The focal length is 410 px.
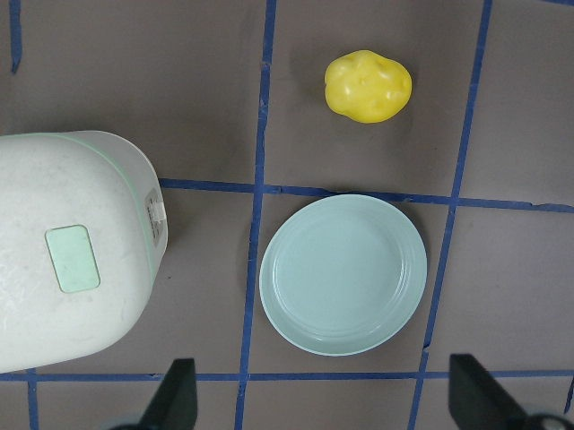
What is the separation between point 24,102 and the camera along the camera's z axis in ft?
1.36

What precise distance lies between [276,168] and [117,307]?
9.31 inches

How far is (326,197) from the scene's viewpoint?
0.48 metres

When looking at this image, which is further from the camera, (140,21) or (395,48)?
(395,48)

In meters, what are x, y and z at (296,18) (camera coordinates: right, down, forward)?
(0.004, -0.203, 0.433)

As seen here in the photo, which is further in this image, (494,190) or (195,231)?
(494,190)

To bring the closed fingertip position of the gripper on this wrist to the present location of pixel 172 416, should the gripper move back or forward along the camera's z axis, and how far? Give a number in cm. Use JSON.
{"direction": "back", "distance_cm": 4.2}

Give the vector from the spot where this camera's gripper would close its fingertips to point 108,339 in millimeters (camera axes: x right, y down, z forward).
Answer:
(-142, 31, 136)

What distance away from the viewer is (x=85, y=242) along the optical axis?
0.27 m

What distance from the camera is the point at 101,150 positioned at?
29.6 cm

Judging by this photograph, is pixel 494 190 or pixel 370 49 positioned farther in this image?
pixel 494 190

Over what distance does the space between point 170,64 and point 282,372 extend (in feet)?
1.27

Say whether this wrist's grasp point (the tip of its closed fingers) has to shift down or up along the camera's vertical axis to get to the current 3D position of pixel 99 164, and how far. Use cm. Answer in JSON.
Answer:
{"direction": "up", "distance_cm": 9.2}

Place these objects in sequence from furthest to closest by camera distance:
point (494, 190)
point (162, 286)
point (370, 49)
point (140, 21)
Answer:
point (494, 190)
point (162, 286)
point (370, 49)
point (140, 21)

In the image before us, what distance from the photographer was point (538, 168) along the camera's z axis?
51.4cm

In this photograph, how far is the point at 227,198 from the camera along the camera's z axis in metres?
0.47

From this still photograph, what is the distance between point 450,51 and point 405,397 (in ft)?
1.46

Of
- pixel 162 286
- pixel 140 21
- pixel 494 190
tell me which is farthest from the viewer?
pixel 494 190

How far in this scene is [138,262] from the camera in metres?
0.29

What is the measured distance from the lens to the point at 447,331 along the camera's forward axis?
55.0 centimetres

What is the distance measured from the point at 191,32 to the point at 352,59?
16.5cm

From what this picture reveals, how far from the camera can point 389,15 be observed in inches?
17.53

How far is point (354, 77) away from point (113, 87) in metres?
0.24

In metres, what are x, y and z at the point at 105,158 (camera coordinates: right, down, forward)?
(-0.129, -0.037, 0.286)

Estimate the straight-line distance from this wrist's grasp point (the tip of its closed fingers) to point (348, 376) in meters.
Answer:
0.42

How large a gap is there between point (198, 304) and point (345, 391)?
0.23 metres

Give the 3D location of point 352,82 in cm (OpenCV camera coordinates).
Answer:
(5.9, -12.8, 41.1)
